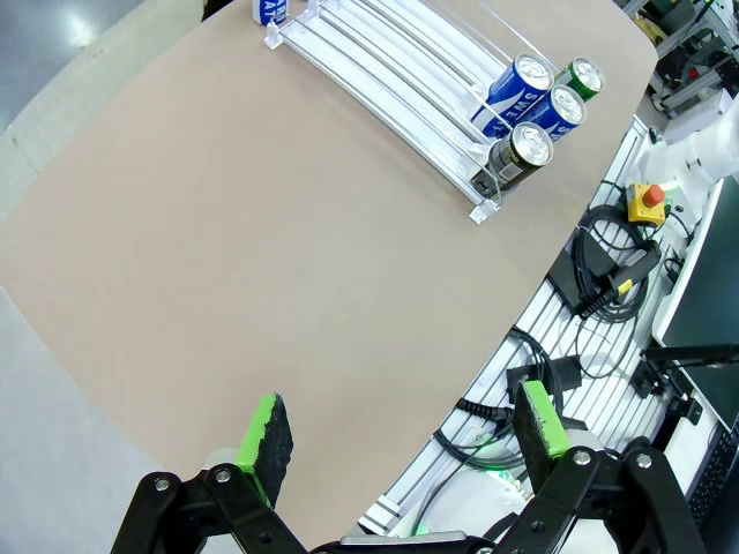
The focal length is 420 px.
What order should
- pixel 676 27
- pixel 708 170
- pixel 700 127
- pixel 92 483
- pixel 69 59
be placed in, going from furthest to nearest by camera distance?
pixel 676 27, pixel 700 127, pixel 69 59, pixel 92 483, pixel 708 170

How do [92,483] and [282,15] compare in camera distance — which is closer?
[282,15]

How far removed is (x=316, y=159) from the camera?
0.49 meters

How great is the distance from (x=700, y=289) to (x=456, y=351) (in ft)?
2.13

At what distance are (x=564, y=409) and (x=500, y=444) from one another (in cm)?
14.8

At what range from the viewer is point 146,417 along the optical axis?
41.2 centimetres

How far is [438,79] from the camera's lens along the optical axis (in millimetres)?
530

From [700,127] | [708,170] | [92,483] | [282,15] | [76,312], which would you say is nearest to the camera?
[76,312]

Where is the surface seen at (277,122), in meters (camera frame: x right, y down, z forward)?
(-0.113, -0.196, 0.483)

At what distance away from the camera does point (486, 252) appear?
51.9cm

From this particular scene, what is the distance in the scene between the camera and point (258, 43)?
1.606ft

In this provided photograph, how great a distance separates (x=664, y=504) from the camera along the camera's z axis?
0.232 feet

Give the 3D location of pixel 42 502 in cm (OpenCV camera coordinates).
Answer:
(-118.1, 79.6, 101.4)

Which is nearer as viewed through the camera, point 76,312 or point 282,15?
point 76,312

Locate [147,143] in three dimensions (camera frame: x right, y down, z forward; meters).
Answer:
(-0.274, -0.170, 0.447)

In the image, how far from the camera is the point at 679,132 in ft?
5.54

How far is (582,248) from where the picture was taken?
70.3 cm

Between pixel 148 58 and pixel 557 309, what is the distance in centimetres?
163.0

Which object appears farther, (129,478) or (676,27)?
(676,27)

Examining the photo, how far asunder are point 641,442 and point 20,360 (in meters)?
1.81

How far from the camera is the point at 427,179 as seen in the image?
514mm

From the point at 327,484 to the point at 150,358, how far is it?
0.25m

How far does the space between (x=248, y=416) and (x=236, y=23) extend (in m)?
0.52
